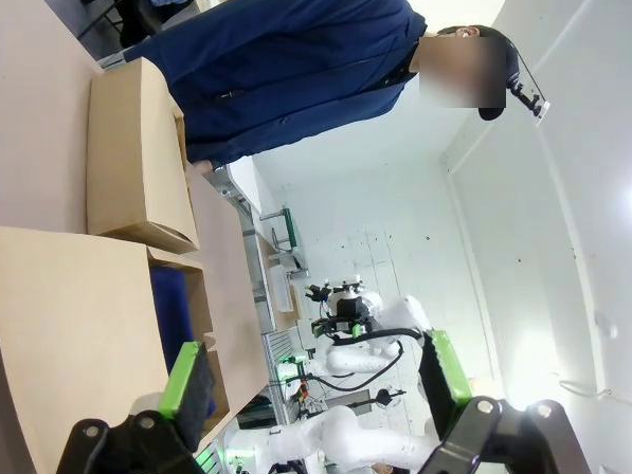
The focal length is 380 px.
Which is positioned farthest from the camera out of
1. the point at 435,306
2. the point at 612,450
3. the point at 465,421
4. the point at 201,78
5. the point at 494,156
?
the point at 435,306

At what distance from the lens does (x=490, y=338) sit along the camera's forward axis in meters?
3.160

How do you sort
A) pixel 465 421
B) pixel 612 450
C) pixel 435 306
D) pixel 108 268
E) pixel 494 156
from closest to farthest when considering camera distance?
pixel 465 421, pixel 108 268, pixel 612 450, pixel 494 156, pixel 435 306

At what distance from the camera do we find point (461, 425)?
0.280ft

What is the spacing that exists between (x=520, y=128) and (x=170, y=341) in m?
2.633

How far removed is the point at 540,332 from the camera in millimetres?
2341

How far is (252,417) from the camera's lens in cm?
223.1

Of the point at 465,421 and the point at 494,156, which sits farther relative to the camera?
the point at 494,156

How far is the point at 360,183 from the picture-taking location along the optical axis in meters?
3.809

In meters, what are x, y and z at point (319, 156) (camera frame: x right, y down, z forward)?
(0.030, -0.748, 3.502)

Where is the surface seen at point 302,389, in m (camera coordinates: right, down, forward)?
(-0.098, 1.113, 2.650)

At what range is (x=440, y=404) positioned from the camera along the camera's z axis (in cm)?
10.8

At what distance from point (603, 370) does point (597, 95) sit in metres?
1.497

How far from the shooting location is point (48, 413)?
0.200 m

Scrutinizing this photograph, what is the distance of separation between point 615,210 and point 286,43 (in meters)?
1.798

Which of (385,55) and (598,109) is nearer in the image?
(385,55)

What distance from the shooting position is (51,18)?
1.125 feet

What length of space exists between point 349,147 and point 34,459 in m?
3.438

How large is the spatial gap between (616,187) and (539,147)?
72.8 centimetres

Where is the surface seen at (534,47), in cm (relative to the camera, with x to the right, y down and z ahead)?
(136.9, -119.0, 193.1)

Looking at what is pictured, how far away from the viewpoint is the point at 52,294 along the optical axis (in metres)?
0.242

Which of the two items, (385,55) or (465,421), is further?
(385,55)

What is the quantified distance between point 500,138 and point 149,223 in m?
2.816
